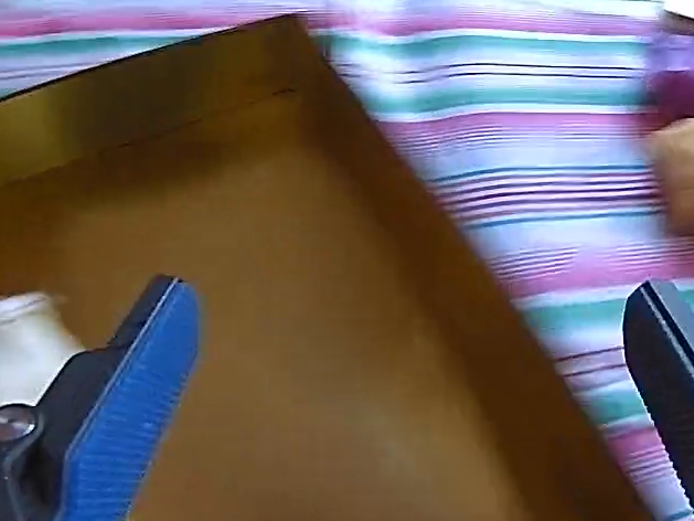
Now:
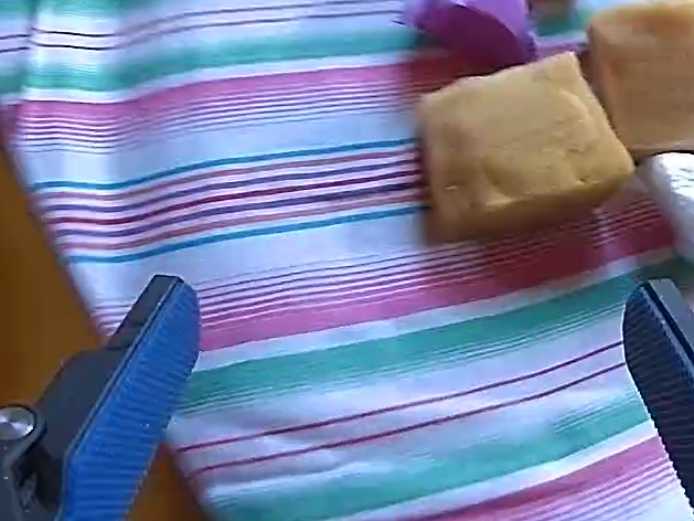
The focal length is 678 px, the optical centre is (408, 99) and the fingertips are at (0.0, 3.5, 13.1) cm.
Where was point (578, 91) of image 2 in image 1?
out of view
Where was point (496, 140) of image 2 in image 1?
out of view
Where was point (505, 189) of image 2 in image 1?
out of view
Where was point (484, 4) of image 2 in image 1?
out of view
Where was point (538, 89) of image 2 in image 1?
out of view
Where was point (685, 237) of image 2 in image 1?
out of view
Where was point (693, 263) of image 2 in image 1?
out of view
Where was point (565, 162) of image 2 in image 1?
out of view
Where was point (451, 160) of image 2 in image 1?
[683, 174]
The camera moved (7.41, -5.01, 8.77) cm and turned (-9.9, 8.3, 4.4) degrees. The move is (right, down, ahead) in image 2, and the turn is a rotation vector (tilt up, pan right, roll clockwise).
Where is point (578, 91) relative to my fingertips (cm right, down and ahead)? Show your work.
Same point in image 1: out of view, so can't triangulate
Depth by eye ~ 25.7 cm
Right of the camera ~ 6.6 cm
Down from the camera ~ -0.3 cm
Offset = (right, down, depth) - fingertips = (6.6, -0.3, 25.7) - (0.0, 3.5, 13.1) = (6.6, -3.8, 12.6) cm
Is that point where the fingertips would close? no
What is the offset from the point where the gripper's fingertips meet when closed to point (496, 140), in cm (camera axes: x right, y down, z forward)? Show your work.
Same point in image 1: out of view, so can't triangulate
Depth by eye ~ 24.2 cm
Right of the camera = (x - centre x) * depth / focal length = (496 - 408) * 24.2 / 678 = 3.1 cm
Down from the camera = (y - centre y) * depth / focal length = (140 - 99) * 24.2 / 678 = 1.5 cm
Offset = (right, down, depth) - fingertips = (3.1, 1.5, 24.2) - (0.0, 3.5, 13.1) = (3.1, -2.0, 11.1) cm
Is that point where the fingertips would close? no
